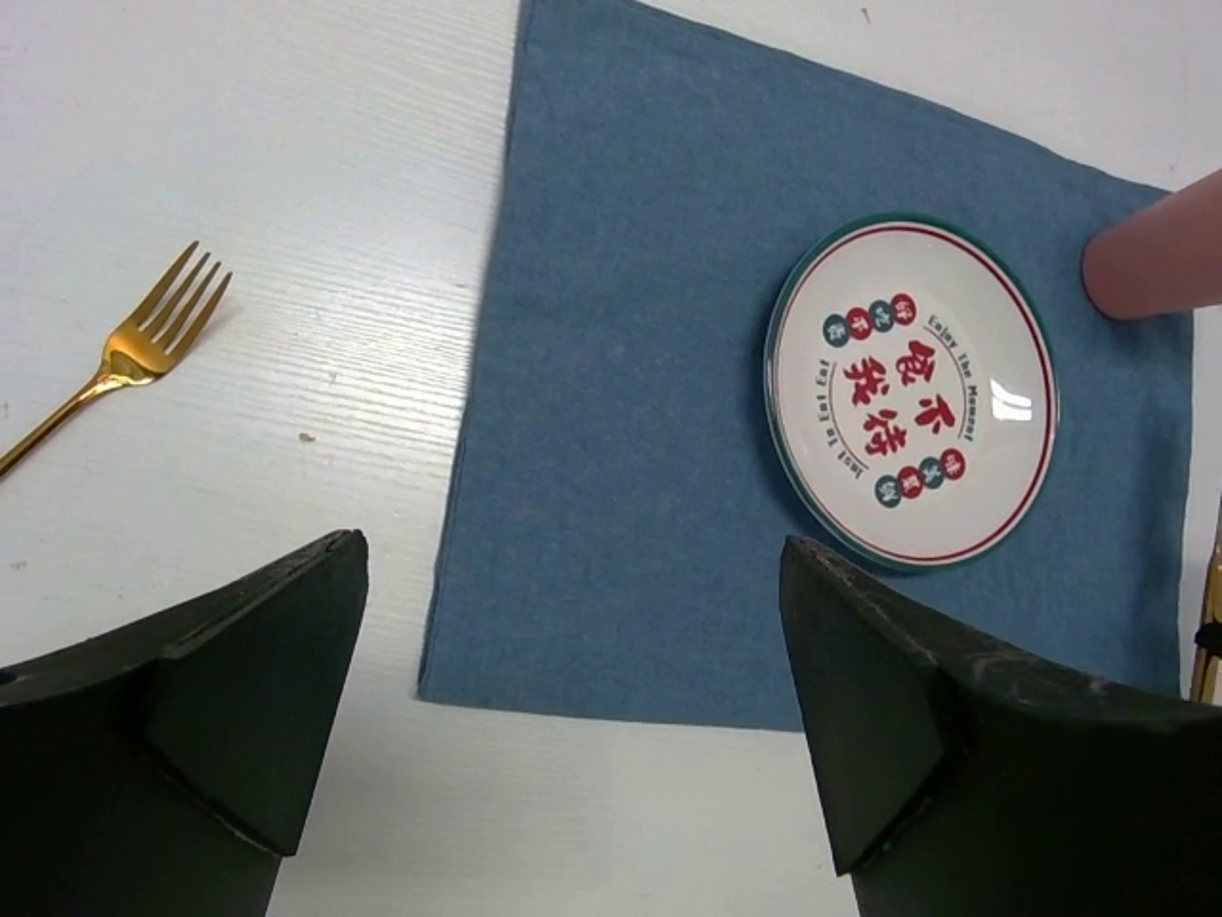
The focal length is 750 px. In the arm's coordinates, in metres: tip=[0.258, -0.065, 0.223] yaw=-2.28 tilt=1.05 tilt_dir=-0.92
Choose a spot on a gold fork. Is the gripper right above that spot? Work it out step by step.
Gold fork: at (117, 363)
Where the gripper would land: (430, 554)
Gap right in the image ≈ -0.132 m
Gap up in the image ≈ 0.079 m
Image right, in the arm's axes = (cos(yaw), sin(yaw)) = (cos(-2.28), sin(-2.28)) = (-0.651, -0.759)
Image up, in the arm's axes = (-sin(yaw), cos(yaw)) = (0.759, -0.651)
Move = gap right × image right + gap up × image up = -0.132 × (-0.651, -0.759) + 0.079 × (0.759, -0.651) = (0.146, 0.049) m
New position = tip + move = (0.258, -0.065) + (0.146, 0.049) = (0.404, -0.016) m
Distance to move = √(0.146² + 0.049²) = 0.154 m
Lined up (within 0.02 m)? 0.154 ≥ 0.02, so no
